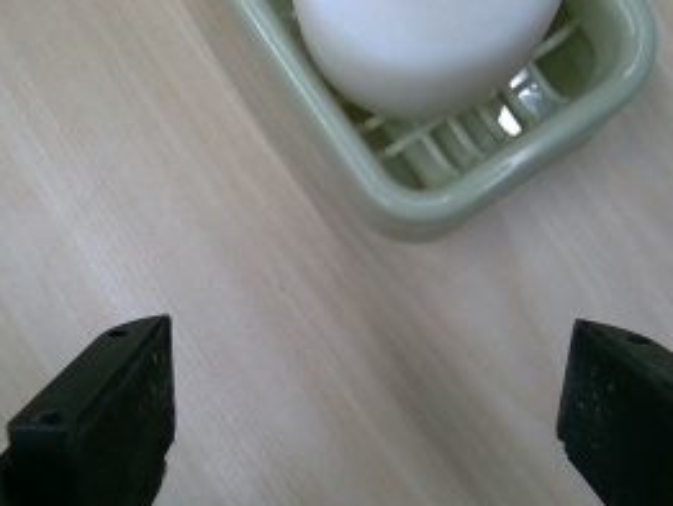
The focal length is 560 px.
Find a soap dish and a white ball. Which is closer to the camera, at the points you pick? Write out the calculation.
Soap dish: pixel (425, 173), depth ≈ 17.1 cm
White ball: pixel (414, 57), depth ≈ 12.6 cm
Depths: 12.6 < 17.1
Closer to the camera: white ball
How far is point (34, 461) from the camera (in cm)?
6.5
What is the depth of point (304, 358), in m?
0.18
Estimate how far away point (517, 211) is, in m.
0.17
